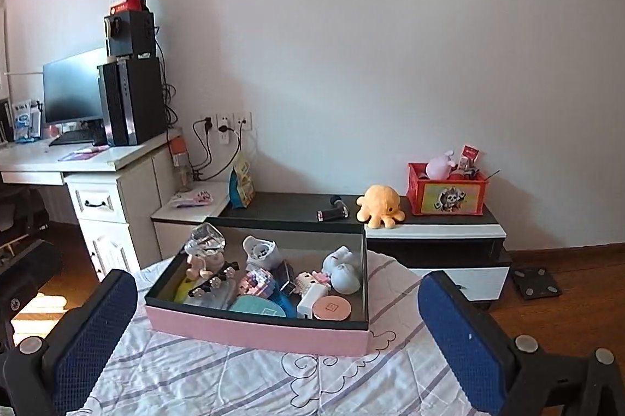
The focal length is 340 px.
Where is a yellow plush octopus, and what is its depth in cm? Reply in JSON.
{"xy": [381, 206], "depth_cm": 123.2}
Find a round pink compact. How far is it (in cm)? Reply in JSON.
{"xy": [332, 307], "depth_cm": 36.1}
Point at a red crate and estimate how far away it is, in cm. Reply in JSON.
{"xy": [448, 194], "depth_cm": 124.0}
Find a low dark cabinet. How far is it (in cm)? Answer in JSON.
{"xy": [440, 228], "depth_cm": 117.8}
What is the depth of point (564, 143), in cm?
122.4
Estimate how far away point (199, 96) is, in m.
1.535
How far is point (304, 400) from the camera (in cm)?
29.4
